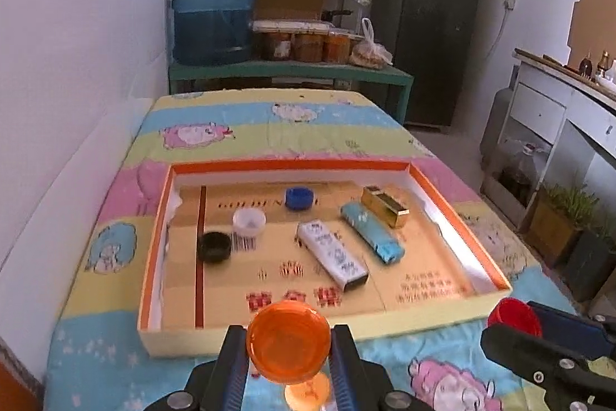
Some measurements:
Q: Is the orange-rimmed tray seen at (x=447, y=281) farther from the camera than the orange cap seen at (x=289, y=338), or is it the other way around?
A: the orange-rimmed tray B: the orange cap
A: A
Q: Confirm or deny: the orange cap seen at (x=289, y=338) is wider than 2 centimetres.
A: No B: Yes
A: B
